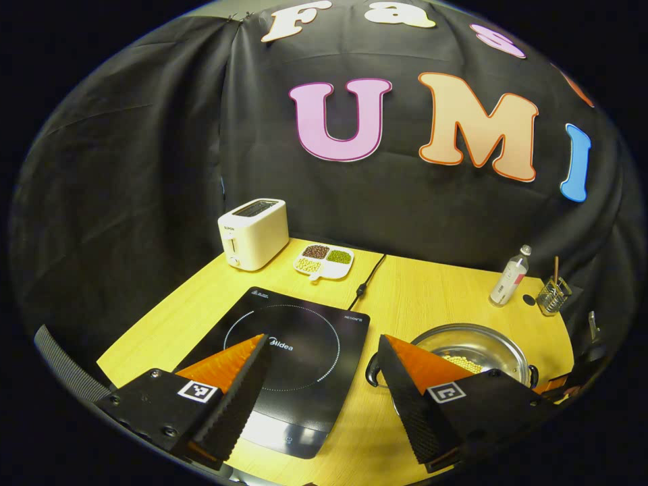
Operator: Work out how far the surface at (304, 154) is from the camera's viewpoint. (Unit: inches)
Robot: Looks like 23.8 in.
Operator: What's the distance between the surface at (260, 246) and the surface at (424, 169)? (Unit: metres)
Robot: The distance is about 0.487 m.
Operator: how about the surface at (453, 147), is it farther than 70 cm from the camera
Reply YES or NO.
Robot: NO
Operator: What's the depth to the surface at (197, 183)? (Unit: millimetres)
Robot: 658 mm from the camera.
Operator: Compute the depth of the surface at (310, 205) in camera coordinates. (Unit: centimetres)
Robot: The camera is 68.1 cm from the surface at (310, 205).
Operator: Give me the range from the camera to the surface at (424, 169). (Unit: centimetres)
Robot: The camera is 48.9 cm from the surface at (424, 169).
